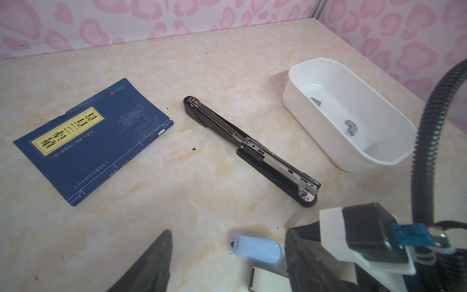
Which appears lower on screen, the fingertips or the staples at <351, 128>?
the fingertips
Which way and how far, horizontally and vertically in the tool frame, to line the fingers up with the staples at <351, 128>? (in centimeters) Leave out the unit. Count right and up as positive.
(27.8, -4.2)
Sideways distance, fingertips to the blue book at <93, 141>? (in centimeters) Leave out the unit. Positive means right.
-21.3
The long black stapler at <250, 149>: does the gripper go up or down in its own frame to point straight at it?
down
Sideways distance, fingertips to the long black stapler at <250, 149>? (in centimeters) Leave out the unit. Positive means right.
4.2
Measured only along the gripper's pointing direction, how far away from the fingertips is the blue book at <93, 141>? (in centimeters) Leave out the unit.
17.9
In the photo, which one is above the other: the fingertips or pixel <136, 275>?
the fingertips
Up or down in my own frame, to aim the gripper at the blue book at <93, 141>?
down
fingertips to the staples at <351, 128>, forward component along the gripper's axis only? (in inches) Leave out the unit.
10.8
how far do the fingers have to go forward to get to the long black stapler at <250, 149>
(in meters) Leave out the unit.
0.186
